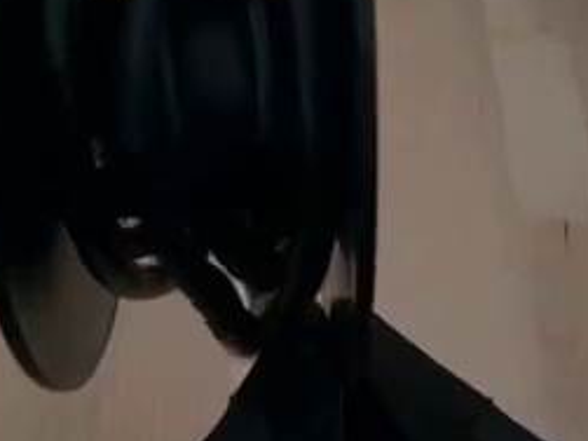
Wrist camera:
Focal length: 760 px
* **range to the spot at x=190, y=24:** 10.4 cm.
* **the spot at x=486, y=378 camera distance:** 30.8 cm.
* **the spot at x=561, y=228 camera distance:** 34.5 cm.
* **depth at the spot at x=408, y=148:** 34.0 cm.
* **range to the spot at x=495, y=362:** 31.2 cm.
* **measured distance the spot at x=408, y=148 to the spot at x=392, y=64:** 4.4 cm.
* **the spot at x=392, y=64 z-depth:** 35.5 cm.
